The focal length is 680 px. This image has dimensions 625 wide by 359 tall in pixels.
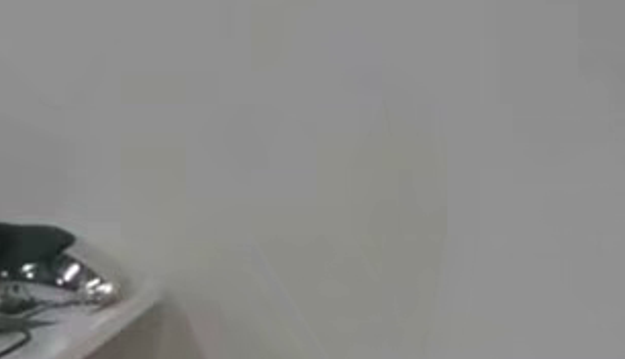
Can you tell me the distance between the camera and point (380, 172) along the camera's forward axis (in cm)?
70.4

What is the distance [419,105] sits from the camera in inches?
27.43

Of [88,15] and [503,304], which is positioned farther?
[88,15]

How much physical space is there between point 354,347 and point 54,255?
0.336 m

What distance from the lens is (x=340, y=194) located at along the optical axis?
71.2 cm

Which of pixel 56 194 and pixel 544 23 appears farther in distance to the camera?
pixel 56 194

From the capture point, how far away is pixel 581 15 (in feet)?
2.198

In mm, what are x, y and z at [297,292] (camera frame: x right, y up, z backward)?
(-18, -122, -722)

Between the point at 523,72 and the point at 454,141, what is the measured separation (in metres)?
0.091

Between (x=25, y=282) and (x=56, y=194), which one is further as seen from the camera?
(x=56, y=194)

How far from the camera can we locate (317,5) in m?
0.711

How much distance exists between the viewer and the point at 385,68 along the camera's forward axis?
701 millimetres

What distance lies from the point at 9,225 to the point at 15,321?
0.108 m

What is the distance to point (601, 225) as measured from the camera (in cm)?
67.2

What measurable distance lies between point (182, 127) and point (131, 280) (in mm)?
185

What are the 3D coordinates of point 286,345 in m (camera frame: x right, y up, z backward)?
(-0.029, -0.181, -0.725)

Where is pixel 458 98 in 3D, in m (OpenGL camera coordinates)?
(0.142, 0.078, -0.690)

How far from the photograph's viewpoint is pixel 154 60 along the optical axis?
74.3 centimetres

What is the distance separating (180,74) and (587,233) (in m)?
0.447

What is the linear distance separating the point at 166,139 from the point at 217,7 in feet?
0.501

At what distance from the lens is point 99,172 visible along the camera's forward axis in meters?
0.758
